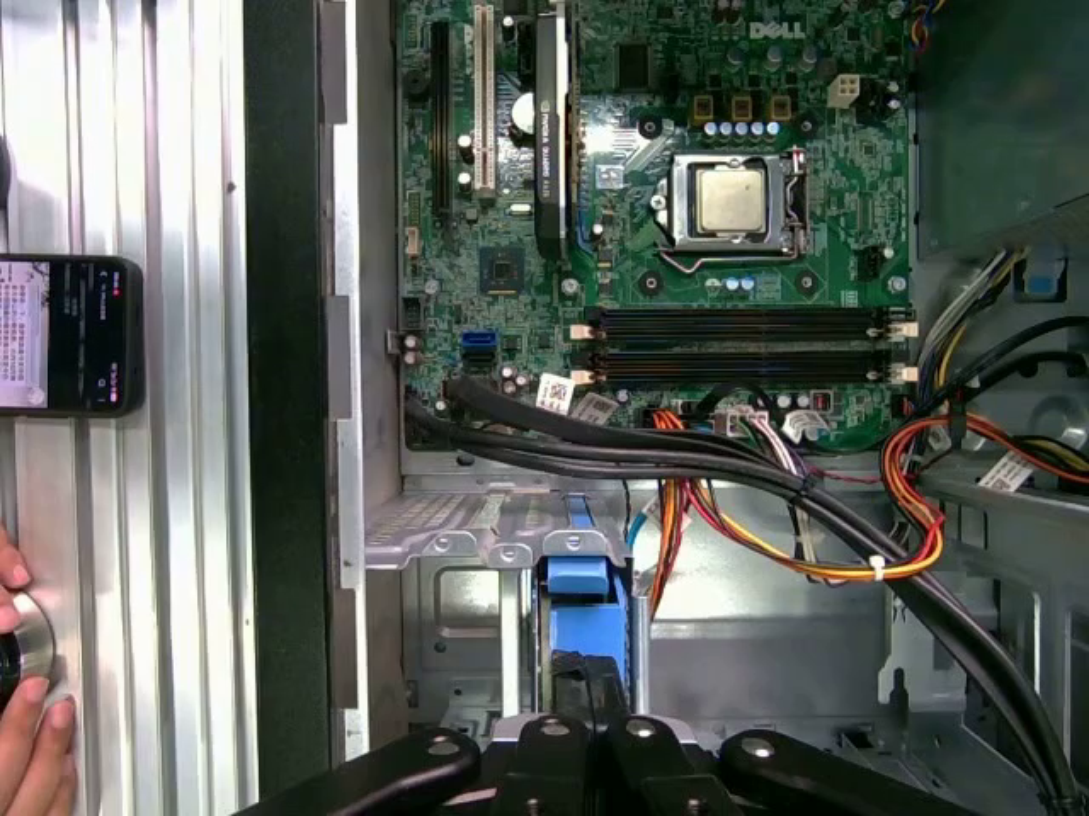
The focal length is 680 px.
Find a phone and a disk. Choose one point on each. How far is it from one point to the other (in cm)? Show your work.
Phone: pixel (68, 334), depth ≈ 32.9 cm
Disk: pixel (577, 577), depth ≈ 17.8 cm
Gap across the image ≈ 25.8 cm
Depth gap = 32.9 - 17.8 = 15.1 cm
Distance = sqrt(gap across the image^2 + depth gap^2) = sqrt(25.8^2 + 15.1^2) = 29.9 cm
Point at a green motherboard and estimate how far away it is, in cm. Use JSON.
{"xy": [681, 204], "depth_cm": 31.9}
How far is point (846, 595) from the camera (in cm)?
34.3
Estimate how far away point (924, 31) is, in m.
0.316
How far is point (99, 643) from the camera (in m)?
0.347
